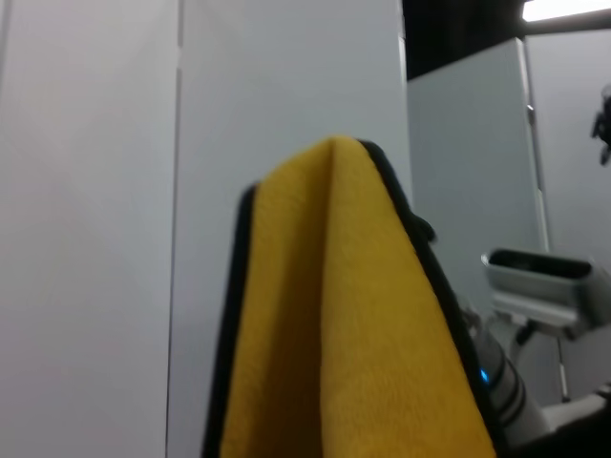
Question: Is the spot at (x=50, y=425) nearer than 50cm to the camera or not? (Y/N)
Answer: N.

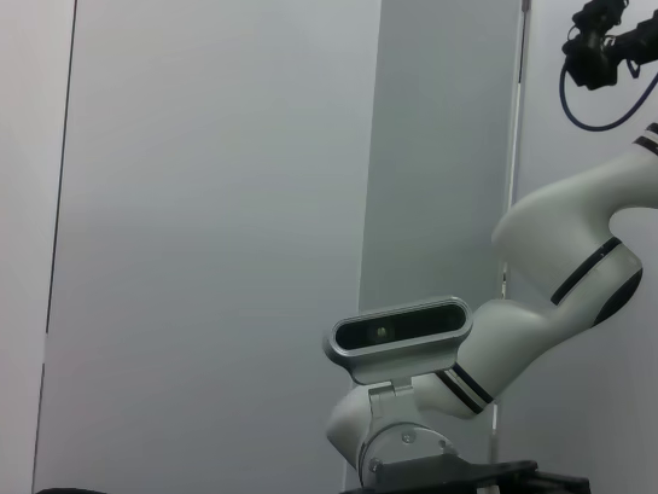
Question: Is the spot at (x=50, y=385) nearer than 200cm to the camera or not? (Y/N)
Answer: Y.

